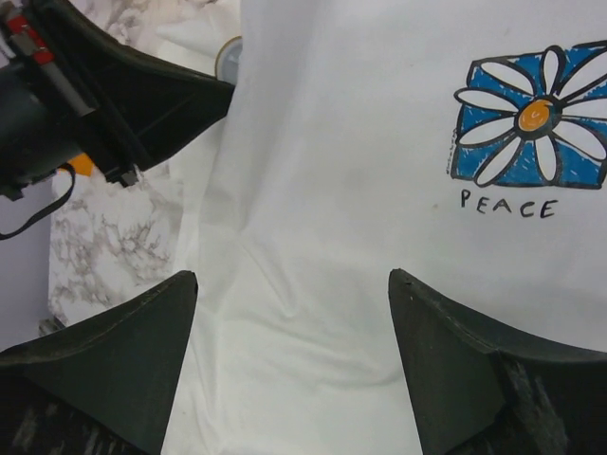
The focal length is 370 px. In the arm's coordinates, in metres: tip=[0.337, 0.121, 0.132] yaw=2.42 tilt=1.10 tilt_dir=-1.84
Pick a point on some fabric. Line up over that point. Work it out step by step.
Fabric: pixel (422, 137)
Spot straight below the gripper: (412, 268)
Gap right in the image ≈ 0.011 m
Gap up in the image ≈ 0.081 m
Image right, in the arm's axes = (cos(yaw), sin(yaw)) = (cos(2.42), sin(2.42)) = (-0.751, 0.661)
Image up, in the arm's axes = (-sin(yaw), cos(yaw)) = (-0.661, -0.751)
Move = gap right · image right + gap up · image up = 0.011 · (-0.751, 0.661) + 0.081 · (-0.661, -0.751) = (-0.062, -0.054) m
Target = tip + move = (0.337, 0.121) + (-0.062, -0.054) = (0.275, 0.067) m
Distance to move = √((-0.062)² + (-0.054)²) = 0.082 m
Lined up before the move (within 0.02 m)? 0.082 ≥ 0.02, so no
